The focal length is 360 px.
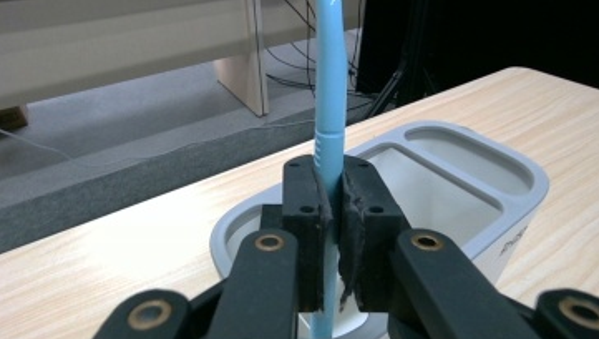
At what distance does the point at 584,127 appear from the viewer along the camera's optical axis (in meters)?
0.40

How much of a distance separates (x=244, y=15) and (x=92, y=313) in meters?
1.43

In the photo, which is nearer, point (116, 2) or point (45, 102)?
point (116, 2)

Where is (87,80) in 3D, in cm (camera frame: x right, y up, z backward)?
(-82.1, 34.4, -137.0)

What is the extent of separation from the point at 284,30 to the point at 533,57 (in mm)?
964

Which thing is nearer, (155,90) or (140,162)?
(140,162)

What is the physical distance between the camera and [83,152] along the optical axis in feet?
5.46

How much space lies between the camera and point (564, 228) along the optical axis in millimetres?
287

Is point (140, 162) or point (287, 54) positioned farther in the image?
point (287, 54)

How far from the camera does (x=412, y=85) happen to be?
1.39m

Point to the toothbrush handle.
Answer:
(327,110)

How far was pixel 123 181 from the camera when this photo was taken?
147.8 centimetres

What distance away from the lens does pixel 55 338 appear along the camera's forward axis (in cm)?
23.2

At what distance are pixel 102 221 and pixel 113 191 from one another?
49.25 inches

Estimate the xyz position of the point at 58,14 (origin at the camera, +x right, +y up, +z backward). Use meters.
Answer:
(-0.820, 0.529, -1.197)

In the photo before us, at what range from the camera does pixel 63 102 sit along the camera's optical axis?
2.07 metres

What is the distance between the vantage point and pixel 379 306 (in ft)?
0.28

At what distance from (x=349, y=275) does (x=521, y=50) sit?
122.1cm
